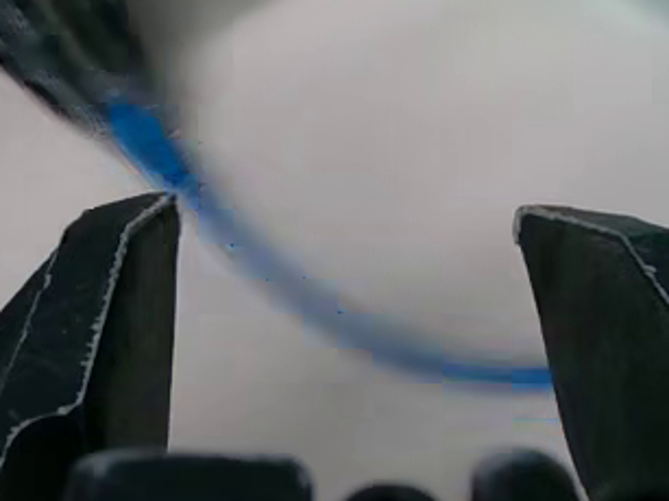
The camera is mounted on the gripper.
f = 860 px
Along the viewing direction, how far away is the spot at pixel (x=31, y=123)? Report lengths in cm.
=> Depth: 23.4 centimetres.
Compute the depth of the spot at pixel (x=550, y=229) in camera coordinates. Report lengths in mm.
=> Maybe 100 millimetres.
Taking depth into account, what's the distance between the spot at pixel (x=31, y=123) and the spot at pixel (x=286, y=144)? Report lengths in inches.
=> Just about 2.8 inches.
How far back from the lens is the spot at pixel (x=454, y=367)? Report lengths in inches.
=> 7.6 inches.
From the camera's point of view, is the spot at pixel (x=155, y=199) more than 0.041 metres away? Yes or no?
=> Yes.
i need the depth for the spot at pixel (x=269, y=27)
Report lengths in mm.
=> Roughly 248 millimetres from the viewpoint.
